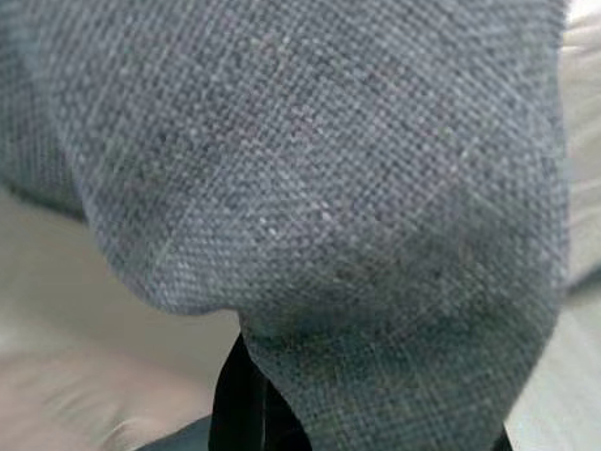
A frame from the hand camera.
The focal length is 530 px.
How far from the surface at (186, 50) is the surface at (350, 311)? Roughly 3.3cm.
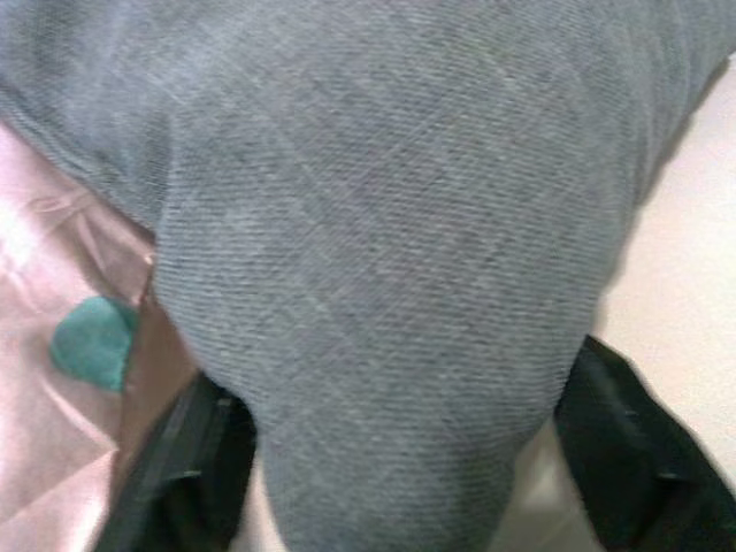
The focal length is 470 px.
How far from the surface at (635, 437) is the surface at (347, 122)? Roughly 6.3cm.
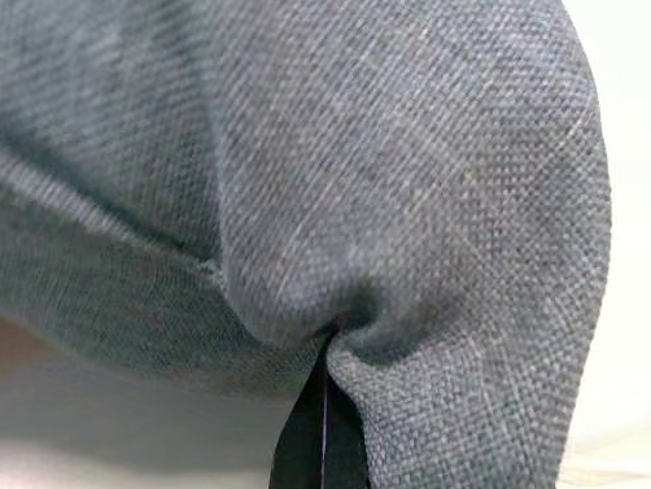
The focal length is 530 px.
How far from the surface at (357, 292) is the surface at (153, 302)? Roughly 3.7cm.
